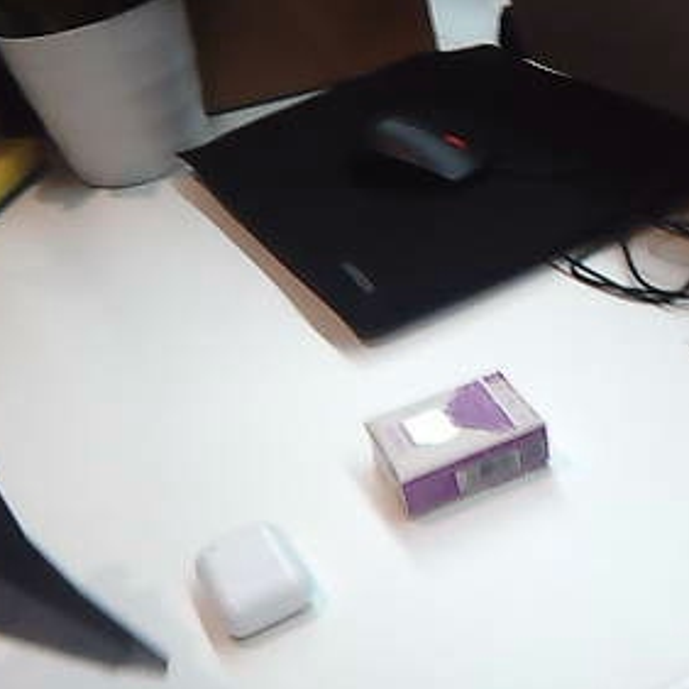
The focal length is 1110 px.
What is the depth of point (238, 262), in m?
0.775
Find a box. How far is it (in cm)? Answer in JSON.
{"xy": [475, 438], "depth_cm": 51.7}
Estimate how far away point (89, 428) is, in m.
0.643
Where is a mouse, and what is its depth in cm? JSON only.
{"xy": [404, 140], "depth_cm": 75.5}
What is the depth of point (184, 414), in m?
0.634
